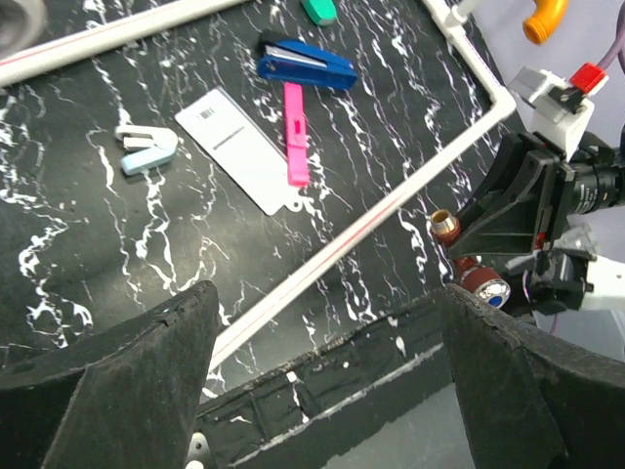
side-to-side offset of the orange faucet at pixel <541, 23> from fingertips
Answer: Right 13.8 centimeters.
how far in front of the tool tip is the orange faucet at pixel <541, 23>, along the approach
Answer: Approx. 20.0 centimeters.
